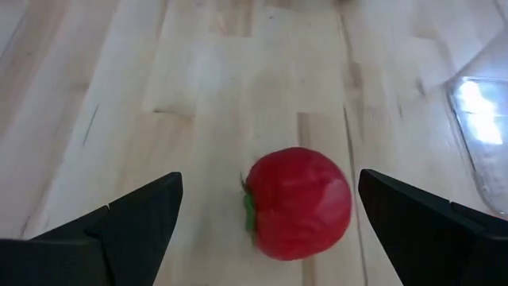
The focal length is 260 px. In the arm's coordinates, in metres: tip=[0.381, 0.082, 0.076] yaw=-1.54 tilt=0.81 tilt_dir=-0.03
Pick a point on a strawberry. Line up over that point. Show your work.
Strawberry: at (298, 202)
Where the gripper would land: (269, 201)
Error right in the picture: about 0.014 m
Error up in the picture: about 0.000 m
Picture right, in the arm's axes = (cos(yaw), sin(yaw)) = (cos(-1.54), sin(-1.54)) = (0.031, -1.000)
Picture up, in the arm's axes = (-sin(yaw), cos(yaw)) = (1.000, 0.031)
Move = error right * picture right + error up * picture up = 0.014 * (0.031, -1.000) + 0.000 * (1.000, 0.031) = (0.000, -0.014) m
Target = tip + move = (0.381, 0.082) + (0.000, -0.014) = (0.381, 0.068) m
Length of the move = sqrt(0.000^2 + (-0.014)^2) = 0.014 m
Already lined up (within 0.02 m)? 0.014 < 0.02, so yes
